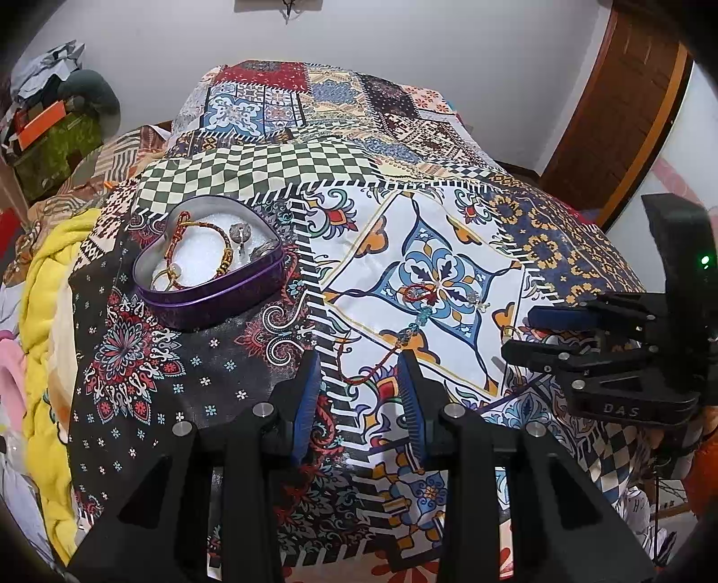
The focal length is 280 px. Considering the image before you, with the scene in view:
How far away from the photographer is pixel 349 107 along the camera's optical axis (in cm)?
54.3

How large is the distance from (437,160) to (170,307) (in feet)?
1.57

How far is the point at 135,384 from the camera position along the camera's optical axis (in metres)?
0.11

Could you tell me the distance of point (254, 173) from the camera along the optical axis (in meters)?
0.23

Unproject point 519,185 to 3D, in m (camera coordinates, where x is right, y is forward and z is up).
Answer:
(0.214, 0.308, 0.139)

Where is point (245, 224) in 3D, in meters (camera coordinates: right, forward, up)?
(-0.080, 0.178, 0.045)

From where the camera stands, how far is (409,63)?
3.658 feet

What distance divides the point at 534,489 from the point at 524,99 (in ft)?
7.14

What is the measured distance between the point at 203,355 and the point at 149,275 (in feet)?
0.21

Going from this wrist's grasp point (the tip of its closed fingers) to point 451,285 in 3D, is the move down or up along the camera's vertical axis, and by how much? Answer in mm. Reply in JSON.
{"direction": "up", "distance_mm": 37}

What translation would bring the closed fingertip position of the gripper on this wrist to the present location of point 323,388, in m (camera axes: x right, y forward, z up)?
(-0.020, 0.017, -0.021)

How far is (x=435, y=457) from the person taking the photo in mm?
64

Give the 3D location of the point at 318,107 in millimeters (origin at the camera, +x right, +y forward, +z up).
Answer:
(-93, 513, 404)

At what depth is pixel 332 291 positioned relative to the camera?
18.8 centimetres

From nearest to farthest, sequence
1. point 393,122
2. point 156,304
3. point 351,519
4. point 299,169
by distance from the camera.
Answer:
point 351,519, point 156,304, point 299,169, point 393,122

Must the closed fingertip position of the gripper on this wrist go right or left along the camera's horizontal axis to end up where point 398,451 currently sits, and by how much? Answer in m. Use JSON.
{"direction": "right", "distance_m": 0.021}

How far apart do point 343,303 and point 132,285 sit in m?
0.16

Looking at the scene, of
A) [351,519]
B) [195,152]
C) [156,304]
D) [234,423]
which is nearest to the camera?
[234,423]

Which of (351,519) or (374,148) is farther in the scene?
(374,148)

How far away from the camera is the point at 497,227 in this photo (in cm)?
26.0

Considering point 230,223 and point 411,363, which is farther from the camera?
point 230,223

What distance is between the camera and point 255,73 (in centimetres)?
48.6

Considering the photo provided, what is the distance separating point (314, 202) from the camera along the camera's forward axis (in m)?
0.22

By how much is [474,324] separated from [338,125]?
464 mm

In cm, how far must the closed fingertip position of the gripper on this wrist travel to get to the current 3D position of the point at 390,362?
4.2

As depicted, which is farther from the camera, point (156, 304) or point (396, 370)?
point (396, 370)

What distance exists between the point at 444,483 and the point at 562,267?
221 millimetres
